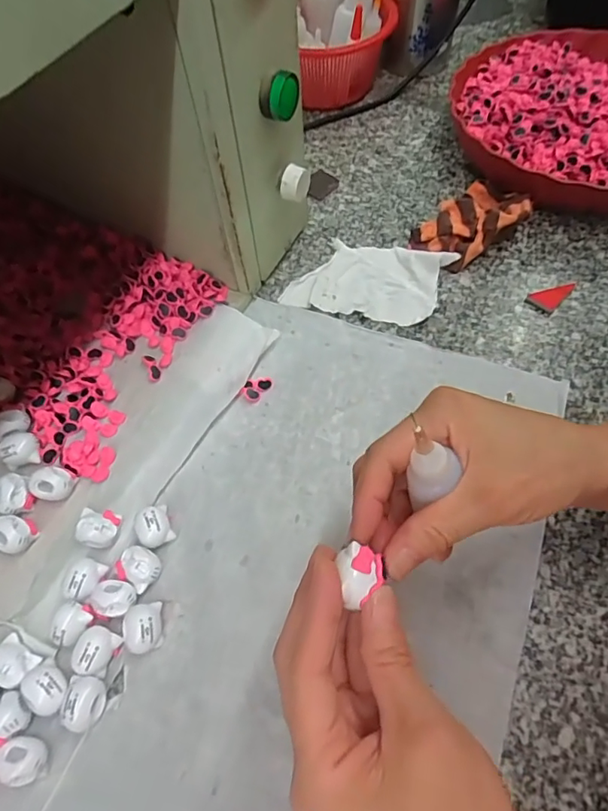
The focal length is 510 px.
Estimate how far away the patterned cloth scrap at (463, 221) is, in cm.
44.7
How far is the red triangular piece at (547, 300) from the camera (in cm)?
41.9
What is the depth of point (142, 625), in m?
0.286
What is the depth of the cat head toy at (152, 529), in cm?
32.6
